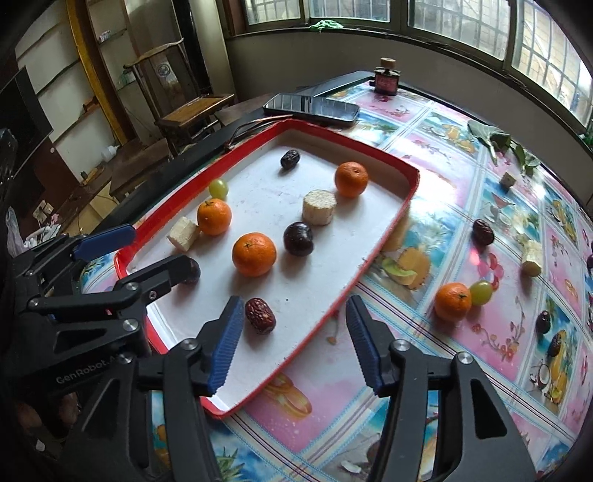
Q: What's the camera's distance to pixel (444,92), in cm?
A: 75.9 cm
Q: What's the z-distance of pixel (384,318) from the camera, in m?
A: 0.166 m
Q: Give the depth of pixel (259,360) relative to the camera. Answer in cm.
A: 15.6 cm
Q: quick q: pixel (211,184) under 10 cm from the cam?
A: nope
